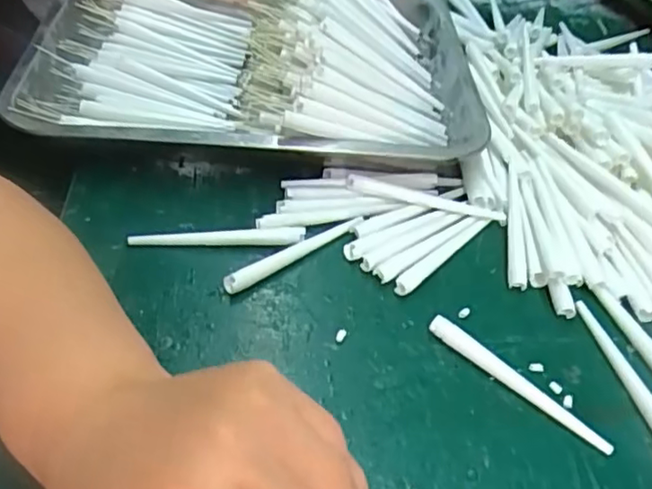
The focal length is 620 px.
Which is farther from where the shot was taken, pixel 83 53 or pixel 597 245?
pixel 83 53

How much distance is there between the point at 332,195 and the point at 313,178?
0.072 ft

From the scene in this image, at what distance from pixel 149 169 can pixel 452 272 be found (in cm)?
22.5

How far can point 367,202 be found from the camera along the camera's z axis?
438mm

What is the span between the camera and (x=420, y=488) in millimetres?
308

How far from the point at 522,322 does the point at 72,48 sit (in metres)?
0.395

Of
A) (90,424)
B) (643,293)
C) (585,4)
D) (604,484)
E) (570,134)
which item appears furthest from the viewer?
(585,4)

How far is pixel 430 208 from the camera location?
0.445m

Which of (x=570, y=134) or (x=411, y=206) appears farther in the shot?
(x=570, y=134)

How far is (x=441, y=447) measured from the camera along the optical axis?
12.71 inches

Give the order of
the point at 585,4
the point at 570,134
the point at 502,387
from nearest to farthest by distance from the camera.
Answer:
the point at 502,387 < the point at 570,134 < the point at 585,4

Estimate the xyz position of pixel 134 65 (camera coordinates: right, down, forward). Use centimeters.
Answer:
(-15.1, -14.1, 48.7)

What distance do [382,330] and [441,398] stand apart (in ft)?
0.173

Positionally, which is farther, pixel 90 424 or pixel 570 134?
pixel 570 134

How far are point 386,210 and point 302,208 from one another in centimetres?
5.9

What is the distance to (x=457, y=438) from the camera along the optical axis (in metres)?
0.328

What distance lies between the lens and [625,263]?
42.7 cm

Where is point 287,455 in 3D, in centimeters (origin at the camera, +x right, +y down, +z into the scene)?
(-1.1, 6.0, 17.7)

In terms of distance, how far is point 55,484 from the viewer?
19.9 cm

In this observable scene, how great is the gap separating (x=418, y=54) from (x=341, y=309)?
11.08 inches

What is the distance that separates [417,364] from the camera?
0.361m

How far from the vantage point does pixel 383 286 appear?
396mm

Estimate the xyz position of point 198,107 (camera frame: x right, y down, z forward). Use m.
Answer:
(-0.099, -0.107, 0.484)
